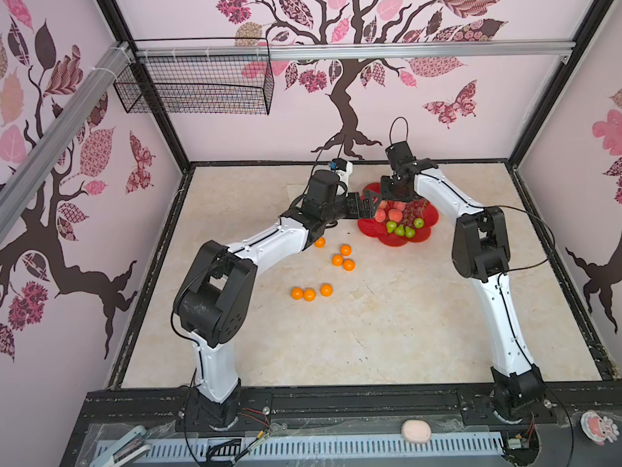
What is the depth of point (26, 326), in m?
0.629
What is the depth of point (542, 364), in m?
0.821
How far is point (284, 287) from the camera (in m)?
0.938
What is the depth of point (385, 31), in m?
0.924
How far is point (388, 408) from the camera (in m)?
0.768
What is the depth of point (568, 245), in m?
1.039
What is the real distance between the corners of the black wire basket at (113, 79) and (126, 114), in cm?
8.4
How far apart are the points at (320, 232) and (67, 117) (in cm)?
56.2
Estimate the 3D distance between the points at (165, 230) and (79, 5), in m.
0.635
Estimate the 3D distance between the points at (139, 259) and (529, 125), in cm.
127.3
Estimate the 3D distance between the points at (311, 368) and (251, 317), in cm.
20.3
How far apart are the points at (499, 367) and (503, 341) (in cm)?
5.8
